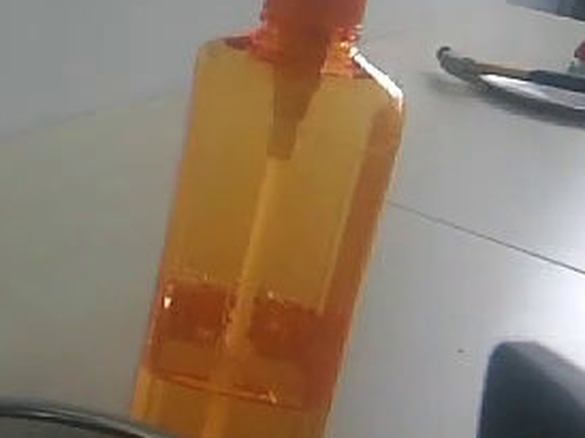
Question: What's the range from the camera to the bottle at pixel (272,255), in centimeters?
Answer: Its depth is about 36.8 cm.

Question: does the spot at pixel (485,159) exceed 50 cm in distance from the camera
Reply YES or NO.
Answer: YES

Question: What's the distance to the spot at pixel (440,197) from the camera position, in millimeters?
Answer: It's about 877 mm away.

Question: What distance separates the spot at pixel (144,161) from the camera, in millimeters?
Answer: It's about 814 mm away.

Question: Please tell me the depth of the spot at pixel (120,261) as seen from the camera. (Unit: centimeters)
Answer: The camera is 64.8 cm from the spot at pixel (120,261).

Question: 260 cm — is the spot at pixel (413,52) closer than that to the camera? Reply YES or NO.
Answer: YES

